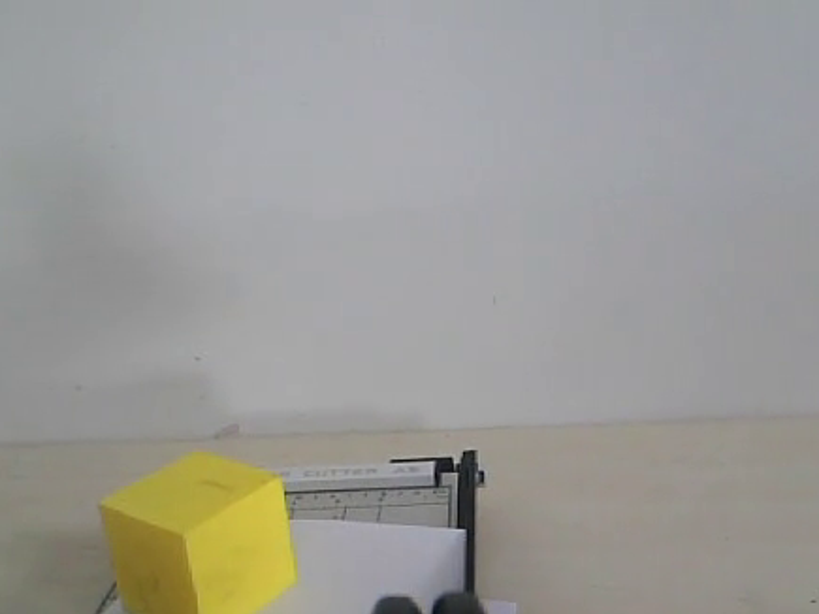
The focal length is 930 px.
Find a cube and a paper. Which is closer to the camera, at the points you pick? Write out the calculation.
Cube: pixel (200, 528), depth ≈ 40.3 cm
Paper: pixel (354, 564), depth ≈ 47.4 cm
Comparison: 40.3 < 47.4
Answer: cube
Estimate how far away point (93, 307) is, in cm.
67.8
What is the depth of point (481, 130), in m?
0.607
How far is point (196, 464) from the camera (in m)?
0.460
